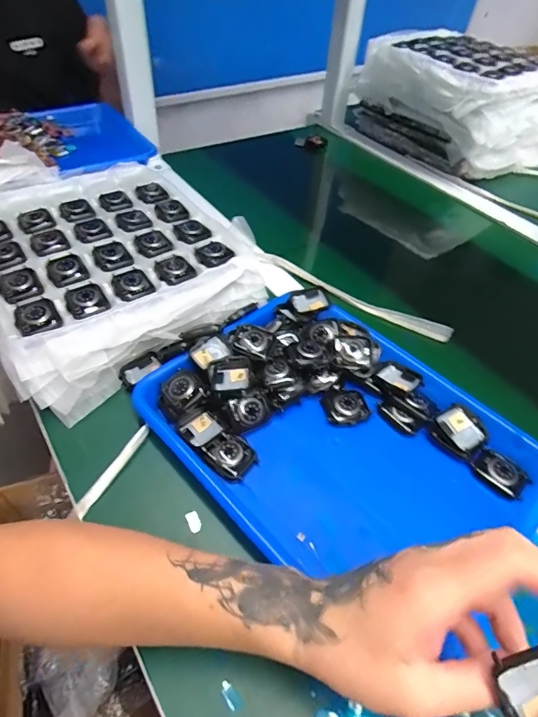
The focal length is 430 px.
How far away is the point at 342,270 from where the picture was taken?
130.6cm

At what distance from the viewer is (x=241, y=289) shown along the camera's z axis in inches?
19.20

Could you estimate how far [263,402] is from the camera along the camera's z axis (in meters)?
0.417

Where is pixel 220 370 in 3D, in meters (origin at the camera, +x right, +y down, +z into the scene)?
(-0.048, 0.012, 0.425)

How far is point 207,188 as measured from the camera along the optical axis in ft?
3.280

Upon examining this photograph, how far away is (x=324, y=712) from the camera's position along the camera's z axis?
279mm

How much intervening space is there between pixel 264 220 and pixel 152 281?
0.759 meters

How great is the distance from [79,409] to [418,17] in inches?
64.47

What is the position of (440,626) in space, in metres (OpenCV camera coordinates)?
(0.079, 0.124, 0.199)

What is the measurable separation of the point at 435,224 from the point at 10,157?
2.477ft

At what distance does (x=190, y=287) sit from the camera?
460 mm

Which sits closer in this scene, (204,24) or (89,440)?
(89,440)

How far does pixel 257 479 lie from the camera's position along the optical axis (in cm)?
38.7

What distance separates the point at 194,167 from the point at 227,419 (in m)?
0.717

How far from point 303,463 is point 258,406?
6.8cm

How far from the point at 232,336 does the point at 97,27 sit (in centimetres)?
58.3

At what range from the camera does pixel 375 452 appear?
41.5 centimetres

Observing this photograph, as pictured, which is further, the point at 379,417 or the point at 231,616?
the point at 379,417

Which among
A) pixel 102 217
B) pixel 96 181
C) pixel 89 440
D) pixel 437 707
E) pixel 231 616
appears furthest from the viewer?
pixel 96 181

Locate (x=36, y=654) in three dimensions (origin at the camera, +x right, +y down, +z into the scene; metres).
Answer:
(-0.438, 0.559, 0.814)

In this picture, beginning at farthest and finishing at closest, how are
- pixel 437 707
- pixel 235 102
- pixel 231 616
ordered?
pixel 235 102 → pixel 231 616 → pixel 437 707

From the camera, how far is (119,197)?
0.564 meters

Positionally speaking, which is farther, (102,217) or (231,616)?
(102,217)
